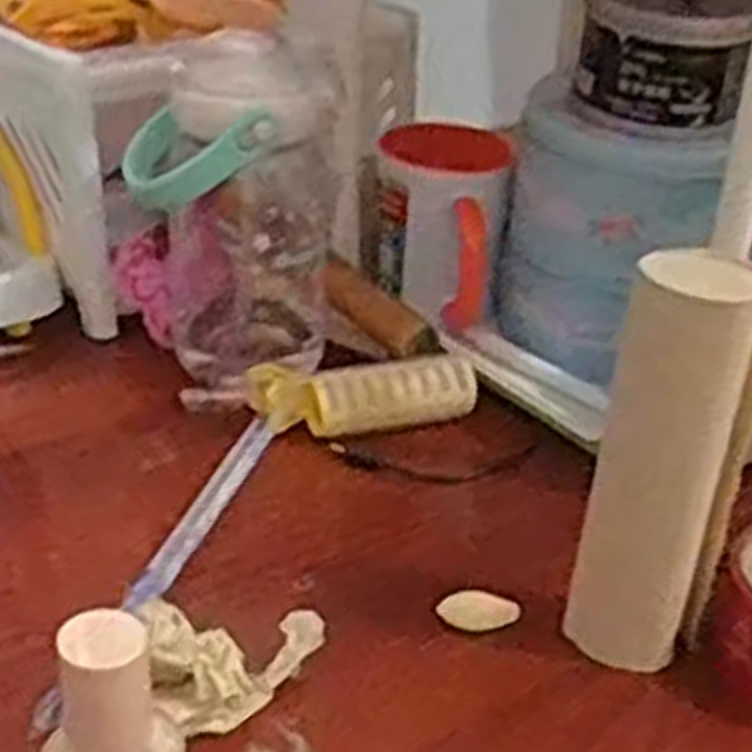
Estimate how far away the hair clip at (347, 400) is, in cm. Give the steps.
Opposite edges: (248, 405), (478, 391)
Actual span: about 11.7 cm
Span in pixels = sqrt((478 - 248)^2 + (405 - 391)^2) = 230 px
Focal length: about 1270 px
Depth = focal length * actual span / span in pixels = 1270 * 11.7 / 230 = 64.6 cm
